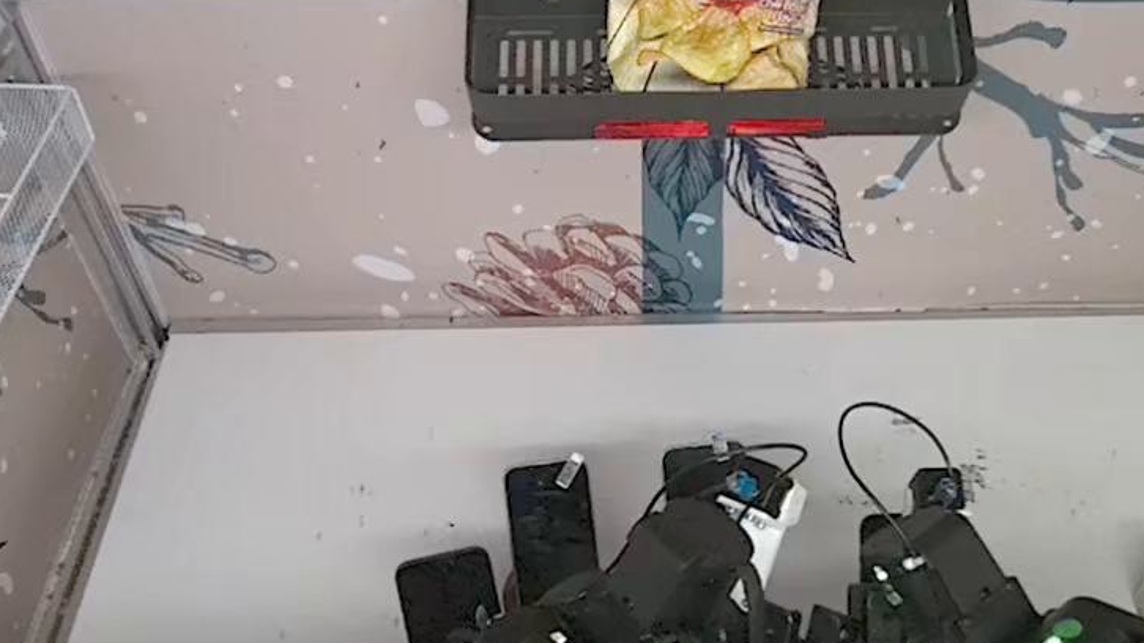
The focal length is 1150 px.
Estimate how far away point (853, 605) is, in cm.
79.4
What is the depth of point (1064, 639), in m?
0.61
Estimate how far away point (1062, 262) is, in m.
1.24
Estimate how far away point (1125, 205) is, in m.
1.18
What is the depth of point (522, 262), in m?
1.23
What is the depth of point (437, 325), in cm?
127.1
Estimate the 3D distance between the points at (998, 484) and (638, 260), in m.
0.44
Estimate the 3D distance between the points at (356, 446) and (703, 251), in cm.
41.5
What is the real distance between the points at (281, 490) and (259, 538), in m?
0.06
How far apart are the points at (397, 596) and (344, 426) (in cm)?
35.4
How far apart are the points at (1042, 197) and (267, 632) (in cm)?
86.5
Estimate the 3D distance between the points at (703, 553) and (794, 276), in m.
0.68
